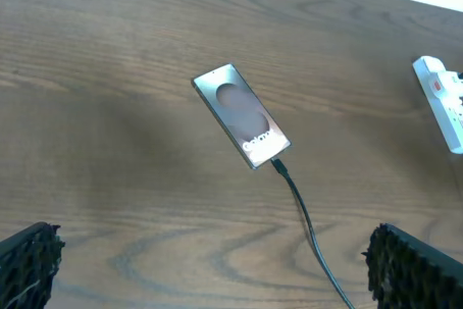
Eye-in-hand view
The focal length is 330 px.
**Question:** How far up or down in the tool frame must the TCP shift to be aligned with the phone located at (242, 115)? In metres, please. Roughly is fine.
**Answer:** 0.13 m down

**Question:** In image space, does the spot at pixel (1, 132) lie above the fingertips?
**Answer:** yes

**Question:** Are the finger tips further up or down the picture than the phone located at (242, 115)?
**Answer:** down

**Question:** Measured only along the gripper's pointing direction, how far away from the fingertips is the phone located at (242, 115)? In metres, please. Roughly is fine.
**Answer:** 0.38 m

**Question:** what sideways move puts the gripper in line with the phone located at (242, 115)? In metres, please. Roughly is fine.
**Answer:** 0.04 m to the right

